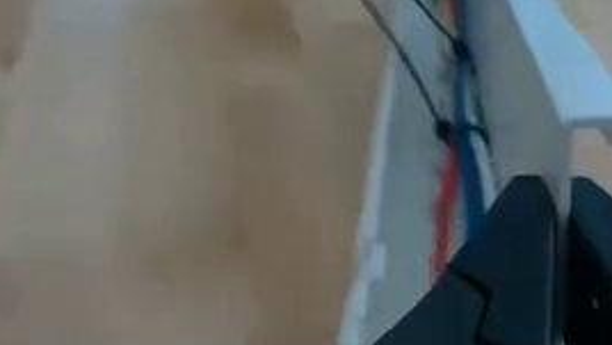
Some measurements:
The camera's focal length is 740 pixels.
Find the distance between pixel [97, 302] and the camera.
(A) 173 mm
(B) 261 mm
(B) 261 mm
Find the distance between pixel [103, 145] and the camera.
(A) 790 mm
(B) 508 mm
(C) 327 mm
(C) 327 mm
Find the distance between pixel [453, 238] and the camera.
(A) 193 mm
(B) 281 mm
(B) 281 mm
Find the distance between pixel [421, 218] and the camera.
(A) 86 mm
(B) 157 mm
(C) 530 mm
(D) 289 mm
(D) 289 mm
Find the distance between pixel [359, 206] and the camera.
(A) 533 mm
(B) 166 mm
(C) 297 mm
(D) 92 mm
(C) 297 mm
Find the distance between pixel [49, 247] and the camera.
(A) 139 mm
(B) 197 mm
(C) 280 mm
(C) 280 mm
